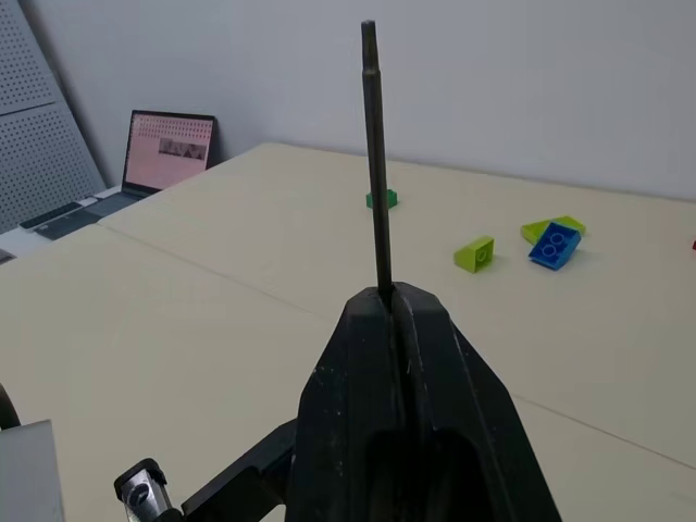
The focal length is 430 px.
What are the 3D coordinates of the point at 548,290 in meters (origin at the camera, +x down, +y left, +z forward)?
(0.026, -0.199, 0.416)

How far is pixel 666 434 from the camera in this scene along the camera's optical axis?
281 mm

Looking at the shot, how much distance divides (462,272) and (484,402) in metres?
0.409

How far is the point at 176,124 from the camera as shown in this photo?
3.347 feet

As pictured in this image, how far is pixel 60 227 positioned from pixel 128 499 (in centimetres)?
111.2

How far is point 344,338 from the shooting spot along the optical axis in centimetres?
7.5

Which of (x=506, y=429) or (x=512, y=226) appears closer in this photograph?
(x=506, y=429)

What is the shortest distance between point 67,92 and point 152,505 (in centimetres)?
155.2

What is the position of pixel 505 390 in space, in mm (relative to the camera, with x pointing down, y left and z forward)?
(20, -25, 66)

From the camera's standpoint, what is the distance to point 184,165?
101.7 cm

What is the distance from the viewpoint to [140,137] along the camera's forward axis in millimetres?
1099

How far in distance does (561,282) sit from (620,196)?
0.218 meters

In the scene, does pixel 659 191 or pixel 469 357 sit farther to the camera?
pixel 659 191

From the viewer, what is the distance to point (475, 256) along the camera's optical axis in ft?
1.457

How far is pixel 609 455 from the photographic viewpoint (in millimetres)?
274

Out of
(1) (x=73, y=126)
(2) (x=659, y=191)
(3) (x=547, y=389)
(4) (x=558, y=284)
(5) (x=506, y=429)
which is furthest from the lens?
(1) (x=73, y=126)

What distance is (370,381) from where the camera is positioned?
6.5 centimetres

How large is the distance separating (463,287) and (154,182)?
0.905 meters

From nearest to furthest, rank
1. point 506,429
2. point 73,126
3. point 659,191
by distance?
1. point 506,429
2. point 659,191
3. point 73,126

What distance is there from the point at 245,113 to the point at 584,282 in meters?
0.730

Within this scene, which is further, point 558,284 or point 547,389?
point 558,284

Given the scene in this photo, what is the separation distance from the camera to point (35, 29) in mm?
1238

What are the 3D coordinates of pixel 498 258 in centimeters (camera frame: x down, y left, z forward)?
(-0.6, -17.0, 47.1)
